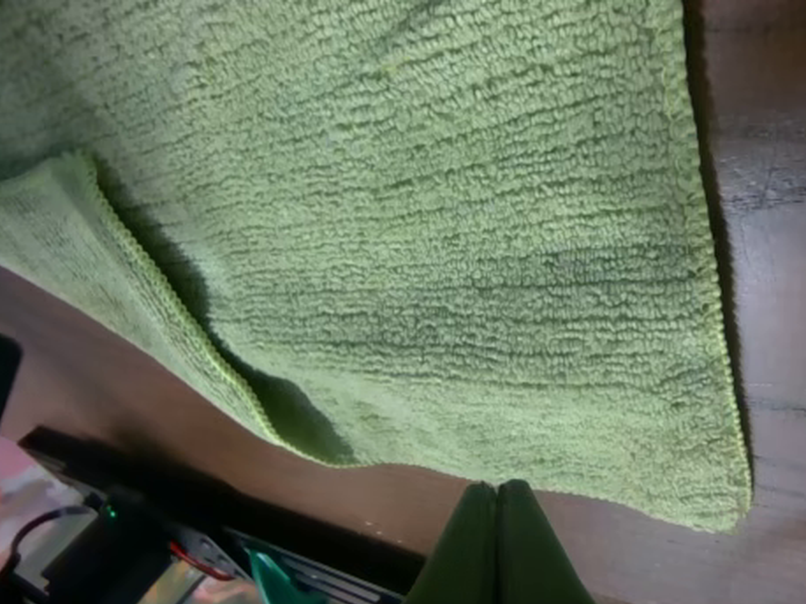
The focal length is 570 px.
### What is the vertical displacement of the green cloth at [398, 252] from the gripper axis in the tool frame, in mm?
Up 27 millimeters

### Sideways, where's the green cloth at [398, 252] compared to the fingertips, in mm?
Left 23 millimeters

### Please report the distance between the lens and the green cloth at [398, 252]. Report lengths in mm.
About 140 millimeters

